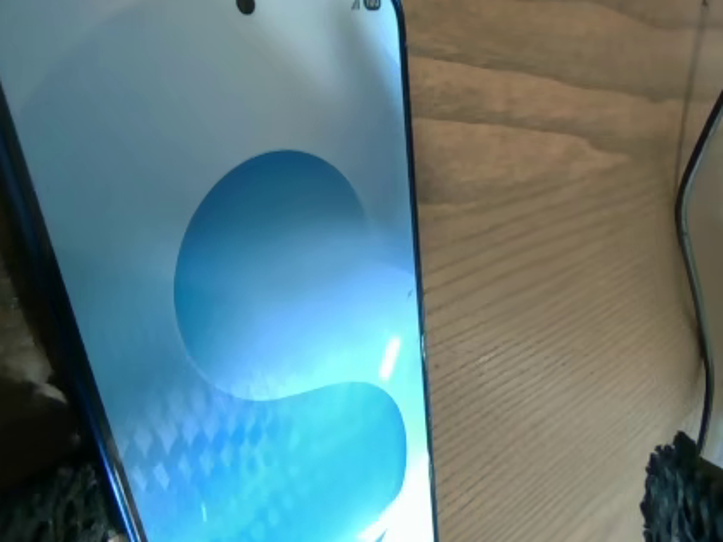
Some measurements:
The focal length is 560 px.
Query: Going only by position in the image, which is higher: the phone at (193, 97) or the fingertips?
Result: The phone at (193, 97).
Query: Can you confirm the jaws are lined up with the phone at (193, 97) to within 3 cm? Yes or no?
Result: No.
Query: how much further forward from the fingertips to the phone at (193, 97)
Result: Around 2.3 cm.
